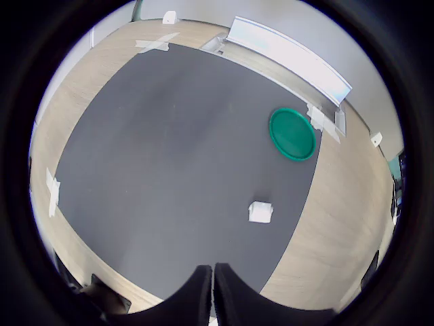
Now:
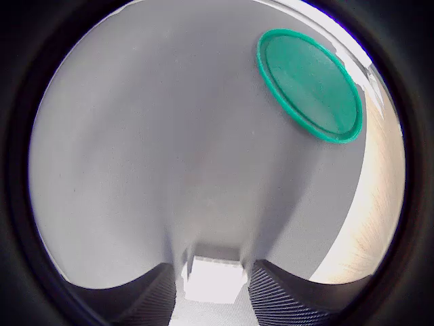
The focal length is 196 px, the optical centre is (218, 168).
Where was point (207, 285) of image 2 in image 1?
[260, 211]
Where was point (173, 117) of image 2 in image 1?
[243, 153]
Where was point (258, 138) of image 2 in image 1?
[270, 161]
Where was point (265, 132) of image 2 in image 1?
[272, 159]
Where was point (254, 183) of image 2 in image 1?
[270, 175]
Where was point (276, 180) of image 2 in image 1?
[277, 174]
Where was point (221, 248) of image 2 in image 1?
[262, 198]
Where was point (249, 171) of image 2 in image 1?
[268, 171]
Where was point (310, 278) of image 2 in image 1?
[300, 220]
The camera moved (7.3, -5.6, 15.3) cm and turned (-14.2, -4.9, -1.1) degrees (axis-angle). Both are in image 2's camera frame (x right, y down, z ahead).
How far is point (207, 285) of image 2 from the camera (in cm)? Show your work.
Same point in image 1: (260, 211)
Lens distortion: too large to triangulate
Depth ≈ 7.0 cm
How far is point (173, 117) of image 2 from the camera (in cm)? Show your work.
Same point in image 1: (243, 153)
Lens distortion: small
Corrected for the turn = (243, 153) rotated by (14.2, 4.9, 1.1) degrees = (263, 102)
Shift in x = 263 - 173 = 90 px
Pixels from centre = 263 - 218 = 45 px
Depth = (focal length · move right - pixels from centre · move ahead) / shift = (196 · 7.3 - 45 · 15.3) / 90 = (1430.8 - 688.5) / 90 = 742.3 / 90 = 8.2 cm
